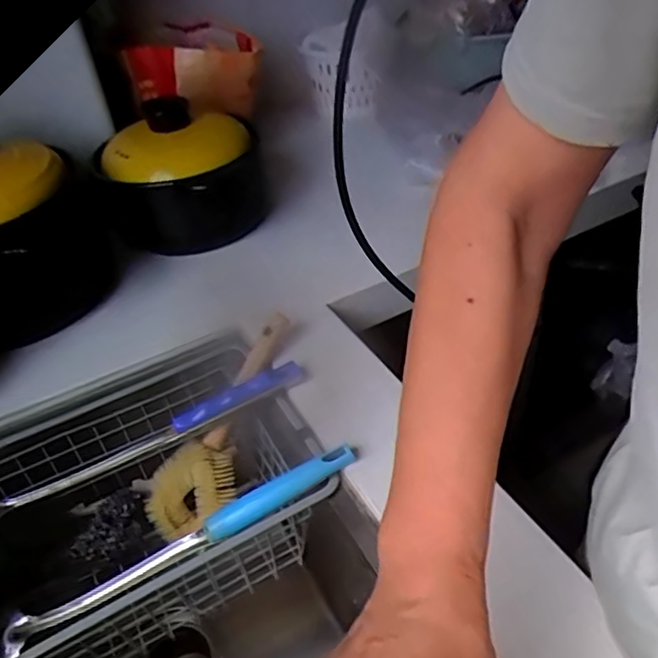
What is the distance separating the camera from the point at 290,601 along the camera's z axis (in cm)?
63.5

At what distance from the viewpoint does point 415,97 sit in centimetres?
103.1

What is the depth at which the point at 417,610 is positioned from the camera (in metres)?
0.259

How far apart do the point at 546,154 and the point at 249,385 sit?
1.145 feet

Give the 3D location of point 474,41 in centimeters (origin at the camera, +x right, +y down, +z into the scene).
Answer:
(26.9, -53.1, 110.8)

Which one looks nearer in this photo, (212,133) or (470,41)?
(212,133)

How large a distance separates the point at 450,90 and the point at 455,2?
0.152m

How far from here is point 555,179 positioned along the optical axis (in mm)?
292

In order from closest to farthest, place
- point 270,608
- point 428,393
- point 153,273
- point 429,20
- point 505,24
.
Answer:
point 428,393 < point 270,608 < point 153,273 < point 429,20 < point 505,24

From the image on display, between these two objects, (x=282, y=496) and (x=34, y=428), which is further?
(x=34, y=428)

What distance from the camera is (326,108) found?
1.073 m

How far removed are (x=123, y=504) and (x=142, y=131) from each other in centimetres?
45.0

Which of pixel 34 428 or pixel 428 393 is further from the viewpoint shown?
pixel 34 428

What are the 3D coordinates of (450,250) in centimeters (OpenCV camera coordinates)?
(6.5, -4.2, 32.1)

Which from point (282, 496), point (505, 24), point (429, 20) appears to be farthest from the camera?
point (505, 24)

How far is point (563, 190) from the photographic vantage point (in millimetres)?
297

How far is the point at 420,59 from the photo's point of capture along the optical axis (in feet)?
3.345

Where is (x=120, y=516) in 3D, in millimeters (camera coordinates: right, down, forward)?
(-199, 179, 576)

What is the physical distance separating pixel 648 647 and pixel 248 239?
0.617 metres

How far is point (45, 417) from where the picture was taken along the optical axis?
572mm

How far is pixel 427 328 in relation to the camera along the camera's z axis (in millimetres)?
333

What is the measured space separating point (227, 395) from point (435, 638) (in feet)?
1.099

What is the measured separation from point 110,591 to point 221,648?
18.2 centimetres
